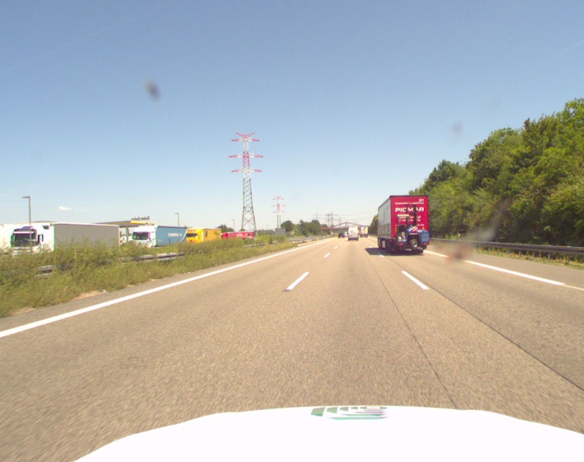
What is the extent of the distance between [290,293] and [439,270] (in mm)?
8310

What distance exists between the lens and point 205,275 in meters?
18.2

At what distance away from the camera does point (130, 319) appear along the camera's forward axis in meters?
9.00

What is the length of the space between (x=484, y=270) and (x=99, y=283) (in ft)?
43.5

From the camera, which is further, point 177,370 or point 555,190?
point 555,190

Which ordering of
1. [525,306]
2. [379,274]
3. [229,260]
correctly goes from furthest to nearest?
1. [229,260]
2. [379,274]
3. [525,306]

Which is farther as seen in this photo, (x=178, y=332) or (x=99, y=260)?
(x=99, y=260)

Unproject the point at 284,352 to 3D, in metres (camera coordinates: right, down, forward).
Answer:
(-0.06, 1.54, 6.08)

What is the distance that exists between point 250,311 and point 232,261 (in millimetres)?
17603

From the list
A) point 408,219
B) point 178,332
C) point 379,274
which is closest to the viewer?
point 178,332

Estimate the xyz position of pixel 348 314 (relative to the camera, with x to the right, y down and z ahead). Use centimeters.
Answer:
(110, 154, 870)

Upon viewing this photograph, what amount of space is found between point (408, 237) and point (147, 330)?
23293mm

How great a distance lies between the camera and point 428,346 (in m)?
6.06

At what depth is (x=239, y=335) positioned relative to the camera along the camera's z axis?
7.21 meters

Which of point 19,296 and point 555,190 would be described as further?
point 555,190

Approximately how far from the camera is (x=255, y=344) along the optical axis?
6.63m

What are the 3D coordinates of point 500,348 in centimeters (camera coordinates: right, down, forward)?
(273, 150, 585)

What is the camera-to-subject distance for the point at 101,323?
28.5 ft

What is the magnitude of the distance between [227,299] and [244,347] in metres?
4.97

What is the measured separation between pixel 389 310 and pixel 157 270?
1091 cm

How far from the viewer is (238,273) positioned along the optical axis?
19.2 m

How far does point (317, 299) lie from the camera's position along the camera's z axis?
430 inches

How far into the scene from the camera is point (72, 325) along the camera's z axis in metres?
8.61
